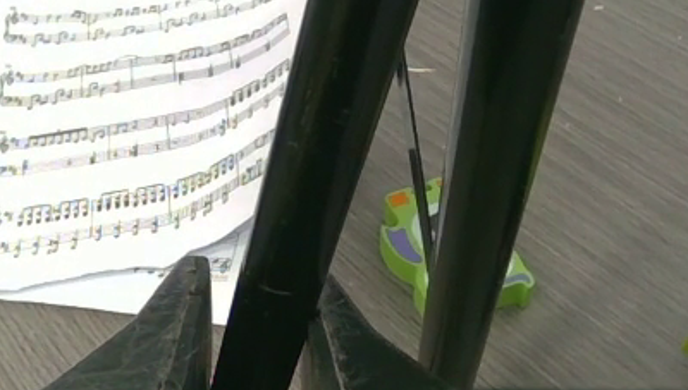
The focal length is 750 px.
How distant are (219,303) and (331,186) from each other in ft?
0.81

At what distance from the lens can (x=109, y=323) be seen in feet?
1.10

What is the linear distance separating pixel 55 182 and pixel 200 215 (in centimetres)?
8.7

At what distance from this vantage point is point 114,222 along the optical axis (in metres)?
0.37

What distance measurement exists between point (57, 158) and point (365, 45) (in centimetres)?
34.4

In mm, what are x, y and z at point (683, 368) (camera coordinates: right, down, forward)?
(139, 72, 320)

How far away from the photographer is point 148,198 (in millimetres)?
380

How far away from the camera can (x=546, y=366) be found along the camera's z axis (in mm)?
322

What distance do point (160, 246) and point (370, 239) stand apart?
0.10 metres

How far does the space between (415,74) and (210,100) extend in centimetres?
11.8

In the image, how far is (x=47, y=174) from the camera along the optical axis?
0.39m

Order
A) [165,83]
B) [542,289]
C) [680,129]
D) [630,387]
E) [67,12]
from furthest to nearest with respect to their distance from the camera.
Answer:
[67,12]
[165,83]
[680,129]
[542,289]
[630,387]

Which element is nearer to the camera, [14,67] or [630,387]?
[630,387]

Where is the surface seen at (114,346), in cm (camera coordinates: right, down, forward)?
(-3.1, 2.0, 9.8)

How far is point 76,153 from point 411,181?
18.4 centimetres

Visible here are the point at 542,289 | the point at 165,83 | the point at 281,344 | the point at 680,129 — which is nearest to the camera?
the point at 281,344

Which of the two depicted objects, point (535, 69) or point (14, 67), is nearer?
point (535, 69)

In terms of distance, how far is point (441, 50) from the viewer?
0.44m

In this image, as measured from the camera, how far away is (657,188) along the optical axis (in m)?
0.38

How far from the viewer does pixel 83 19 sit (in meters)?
0.47

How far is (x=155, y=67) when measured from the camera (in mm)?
441

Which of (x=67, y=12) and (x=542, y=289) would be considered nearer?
(x=542, y=289)

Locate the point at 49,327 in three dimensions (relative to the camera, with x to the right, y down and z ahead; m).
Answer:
(-0.138, 0.062, 0.336)
